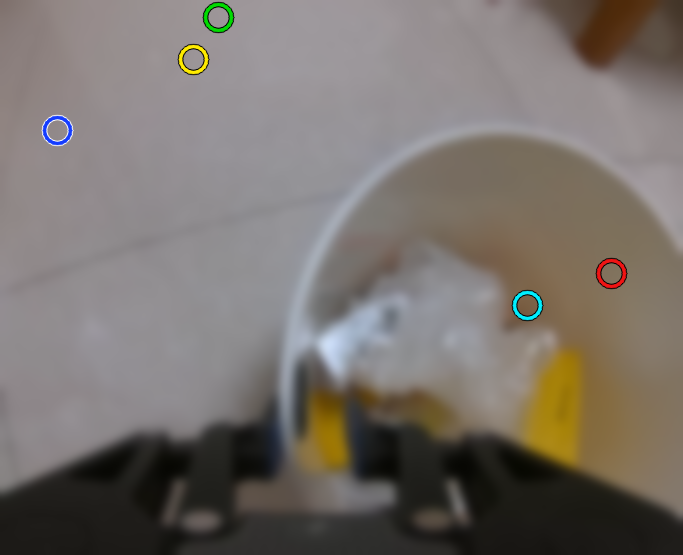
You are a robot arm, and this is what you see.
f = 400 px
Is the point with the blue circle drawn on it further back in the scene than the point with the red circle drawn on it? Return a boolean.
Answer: true
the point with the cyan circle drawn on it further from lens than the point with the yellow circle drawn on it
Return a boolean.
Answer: false
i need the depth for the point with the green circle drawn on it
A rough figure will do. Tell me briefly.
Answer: It's roughly 51 centimetres from the lens.
